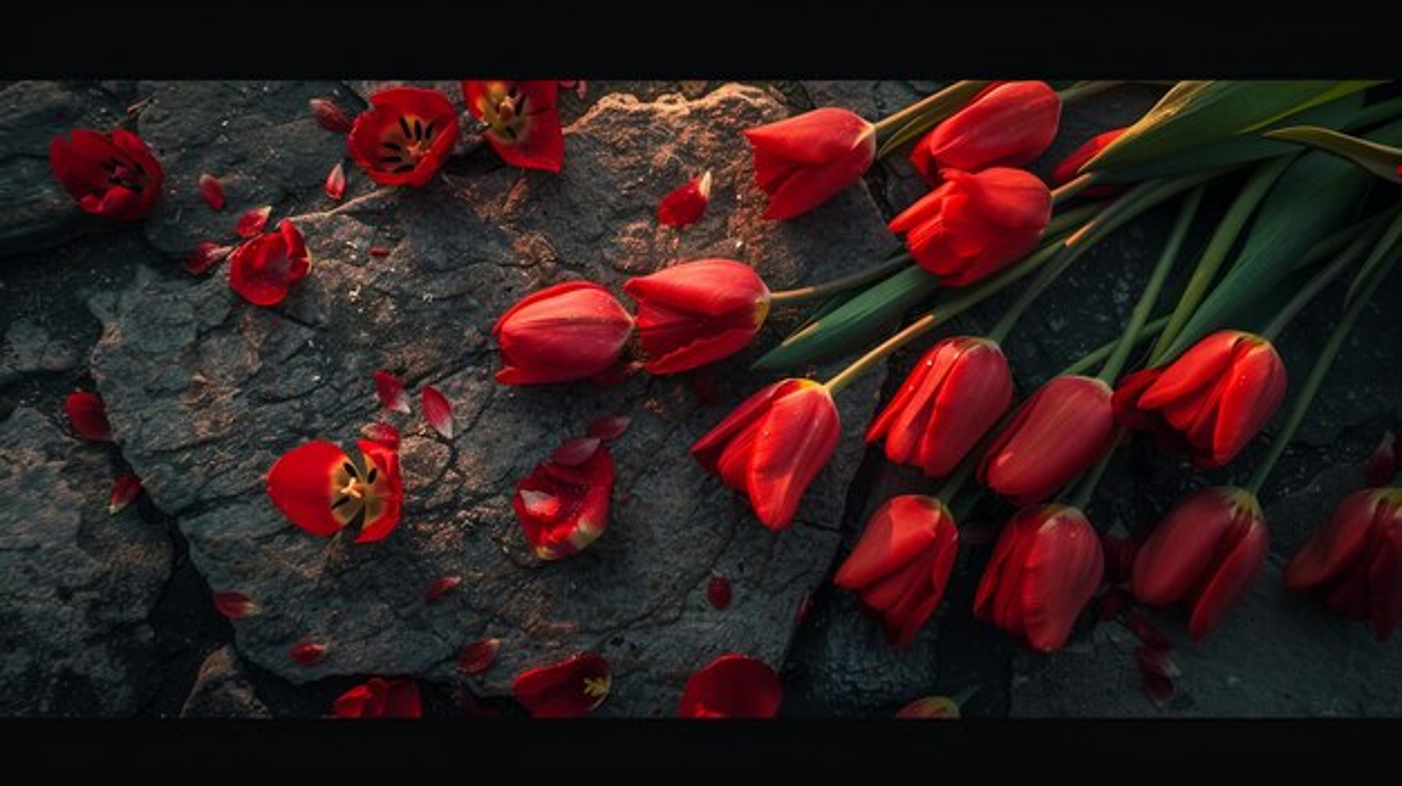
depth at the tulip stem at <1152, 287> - 0.940 metres
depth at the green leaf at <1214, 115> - 0.923 metres
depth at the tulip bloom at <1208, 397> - 0.878 metres
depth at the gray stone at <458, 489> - 0.931 metres
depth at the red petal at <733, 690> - 0.913 metres
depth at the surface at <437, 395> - 0.938 metres
